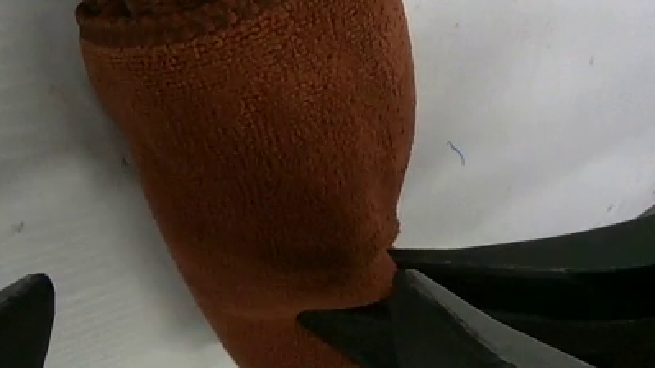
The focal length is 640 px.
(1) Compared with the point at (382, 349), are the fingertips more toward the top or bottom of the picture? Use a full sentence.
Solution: The fingertips are closer to the top edge than the point at (382, 349).
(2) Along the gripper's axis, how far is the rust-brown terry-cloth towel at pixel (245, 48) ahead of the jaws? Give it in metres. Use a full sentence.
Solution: Ignoring sideways offset, the rust-brown terry-cloth towel is ahead of the fingertips along the approach axis by 0.022 m.
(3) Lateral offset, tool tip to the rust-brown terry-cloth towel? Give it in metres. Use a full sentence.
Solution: In the left-right direction, the rust-brown terry-cloth towel is displaced from the claw by 0.006 m to the right.
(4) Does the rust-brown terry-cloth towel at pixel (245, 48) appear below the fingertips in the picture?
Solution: No.
